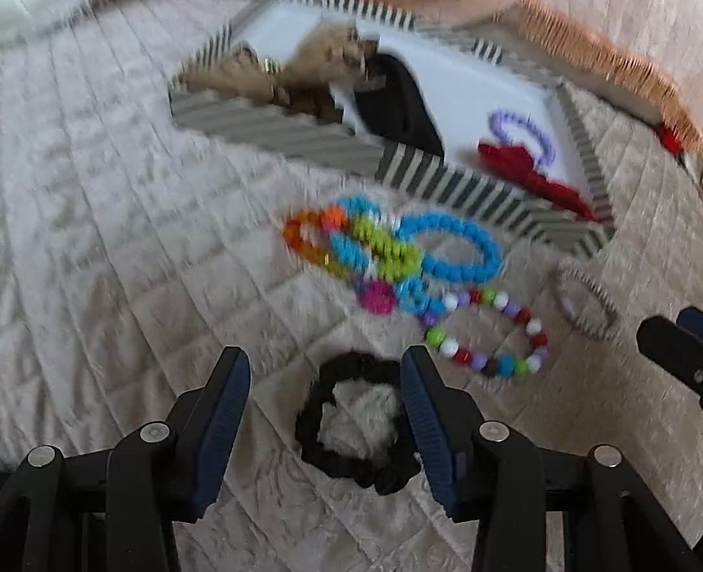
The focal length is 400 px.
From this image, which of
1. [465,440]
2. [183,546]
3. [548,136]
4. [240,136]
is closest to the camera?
[465,440]

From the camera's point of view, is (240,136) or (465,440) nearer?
(465,440)

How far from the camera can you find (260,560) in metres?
0.144

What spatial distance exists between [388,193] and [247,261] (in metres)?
0.105

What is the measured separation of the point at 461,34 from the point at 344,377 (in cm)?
36.2

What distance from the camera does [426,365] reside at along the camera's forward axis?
10.8 centimetres

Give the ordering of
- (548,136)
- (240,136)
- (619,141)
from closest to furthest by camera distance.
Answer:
(240,136), (548,136), (619,141)

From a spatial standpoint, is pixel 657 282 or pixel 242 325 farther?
pixel 657 282

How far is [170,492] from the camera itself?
63 millimetres

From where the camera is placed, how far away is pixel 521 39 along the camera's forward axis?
0.408 meters

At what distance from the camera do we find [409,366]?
0.112 meters

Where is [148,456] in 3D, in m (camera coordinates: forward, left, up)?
(0.067, 0.039, -0.035)

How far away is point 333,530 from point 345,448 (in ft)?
0.131

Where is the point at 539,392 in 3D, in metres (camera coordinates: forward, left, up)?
(0.204, -0.107, -0.062)

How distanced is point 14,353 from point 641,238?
0.489 m

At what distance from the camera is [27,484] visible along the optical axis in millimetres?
51

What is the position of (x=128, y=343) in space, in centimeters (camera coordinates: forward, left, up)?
(16.6, 10.5, -2.9)

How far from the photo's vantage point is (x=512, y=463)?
0.227 feet

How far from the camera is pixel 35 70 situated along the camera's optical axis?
0.246 m

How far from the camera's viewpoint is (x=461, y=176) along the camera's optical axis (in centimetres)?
22.9

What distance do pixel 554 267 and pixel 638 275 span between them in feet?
0.361

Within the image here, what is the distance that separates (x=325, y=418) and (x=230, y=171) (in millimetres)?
158

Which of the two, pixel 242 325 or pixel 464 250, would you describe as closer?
pixel 242 325
